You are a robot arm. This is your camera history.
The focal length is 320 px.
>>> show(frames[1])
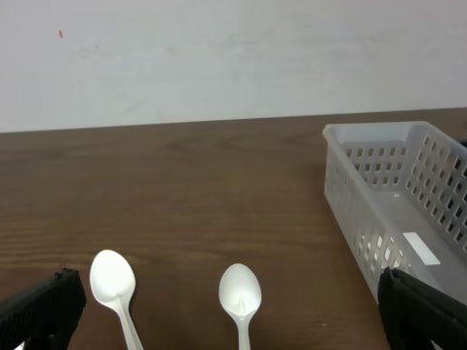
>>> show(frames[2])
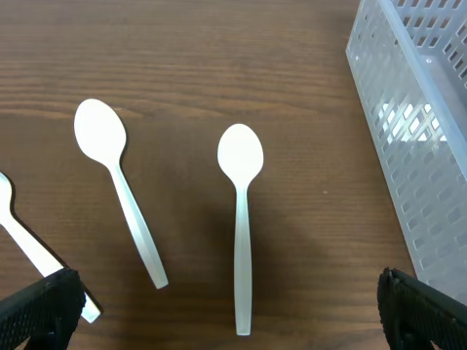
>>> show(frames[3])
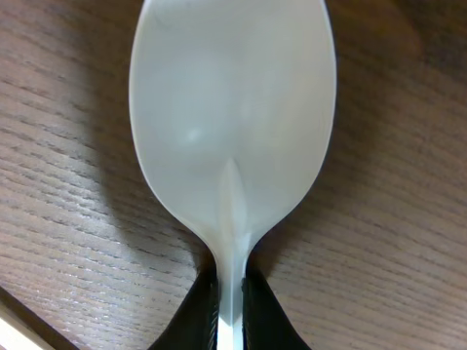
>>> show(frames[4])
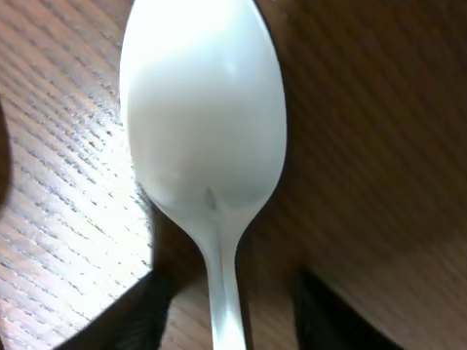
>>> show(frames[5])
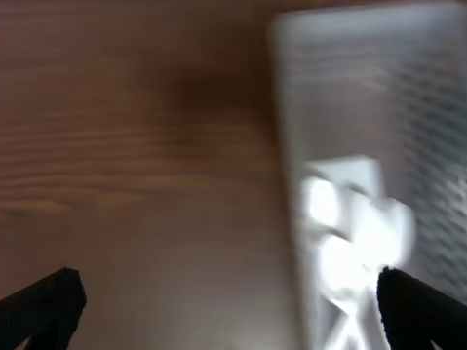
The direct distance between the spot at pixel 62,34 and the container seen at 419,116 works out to 0.343m.
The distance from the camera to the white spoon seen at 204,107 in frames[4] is 0.071m.
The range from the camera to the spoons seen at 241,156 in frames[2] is 0.259m.
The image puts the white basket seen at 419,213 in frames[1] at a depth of 0.372m.
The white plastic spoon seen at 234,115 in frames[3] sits 0.067m from the camera.
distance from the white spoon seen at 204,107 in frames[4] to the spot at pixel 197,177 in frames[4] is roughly 0.018m
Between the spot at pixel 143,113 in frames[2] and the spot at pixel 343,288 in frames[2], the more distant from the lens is the spot at pixel 143,113 in frames[2].
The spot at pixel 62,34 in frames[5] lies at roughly 0.310m from the camera.
